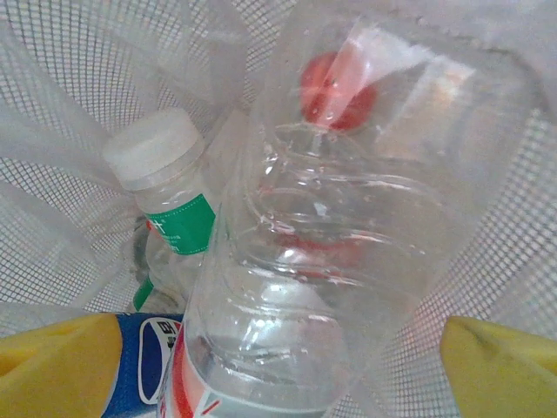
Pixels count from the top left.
(1) Please report the left/right offset of the blue label at column 148, row 361 from the gripper. Give it in inches. Digits only. Use signs: + is right.
Solution: -2.7
(2) wrist camera: gripper needs up or down to point at the blue label at column 148, row 361?
Solution: down
(3) If I'm looking through this camera, how far away is the blue label at column 148, row 361? Give it in inches. Digits only.
Solution: 6.9
